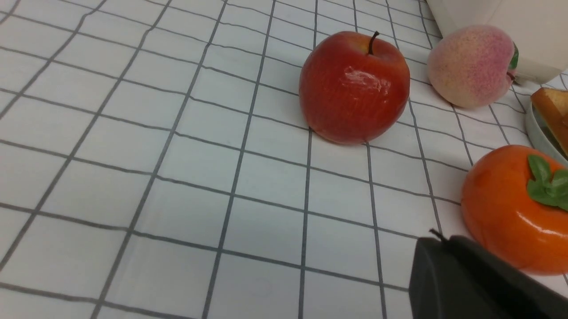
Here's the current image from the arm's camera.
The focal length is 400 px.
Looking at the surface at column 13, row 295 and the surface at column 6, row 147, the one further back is the surface at column 6, row 147.
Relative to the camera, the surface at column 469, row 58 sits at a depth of 35.8cm.
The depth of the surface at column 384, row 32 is 48.3cm.
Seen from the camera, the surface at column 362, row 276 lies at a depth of 23.6cm.
